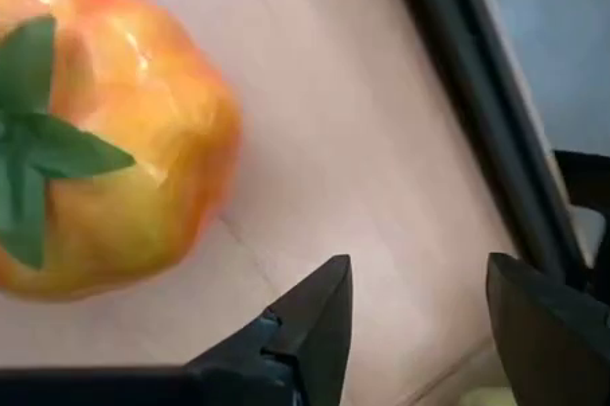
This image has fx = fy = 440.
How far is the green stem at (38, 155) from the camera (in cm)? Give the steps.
True span ~ 4.7 cm
Edge pixels: (38, 18), (38, 268)
Apparent span = 268 - 18 = 250 px
Distance = focal length * true span / apparent span = 440 * 4.7 / 250 = 8.3 cm
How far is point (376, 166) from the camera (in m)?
0.172
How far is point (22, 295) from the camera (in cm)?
8.9
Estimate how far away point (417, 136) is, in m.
0.176
